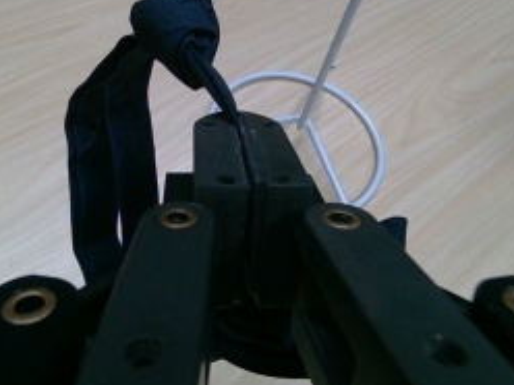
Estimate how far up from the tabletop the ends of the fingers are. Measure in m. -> 0.182
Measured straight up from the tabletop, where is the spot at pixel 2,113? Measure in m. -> 0.000
